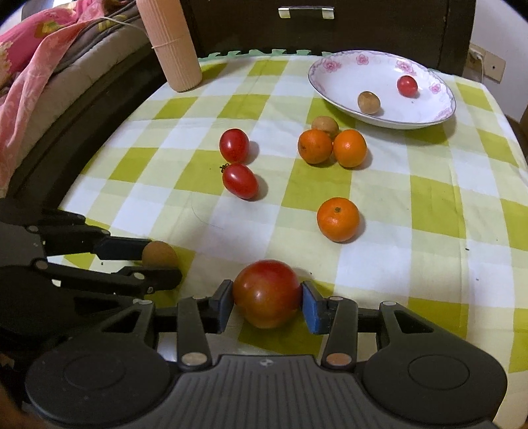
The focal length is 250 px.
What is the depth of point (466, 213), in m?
0.171
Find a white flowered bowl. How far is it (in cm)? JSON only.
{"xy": [340, 76], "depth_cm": 27.6}
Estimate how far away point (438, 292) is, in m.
0.148
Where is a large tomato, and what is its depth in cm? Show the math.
Pixel: (266, 289)
Edges: (249, 264), (287, 321)
Span in pixels = sqrt((287 - 249)^2 + (321 - 264)^2) = 69 px
True span: about 3.7 cm
Distance from the camera = focal length * true span / span in pixels = 250 * 3.7 / 69 = 13.4 cm
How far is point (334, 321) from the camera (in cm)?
7.9
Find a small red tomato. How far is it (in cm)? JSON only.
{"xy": [233, 140], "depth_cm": 22.4}
